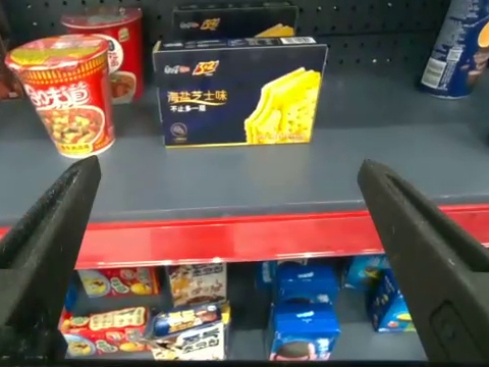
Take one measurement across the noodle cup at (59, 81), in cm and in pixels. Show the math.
Real size ≈ 11.8 cm
Edge pixels: (56, 36), (64, 155)
Size in pixels = √((64 - 56)² + (155 - 36)²) = 119 px
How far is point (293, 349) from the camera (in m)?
0.51
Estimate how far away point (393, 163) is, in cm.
33.8
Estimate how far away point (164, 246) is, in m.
0.29
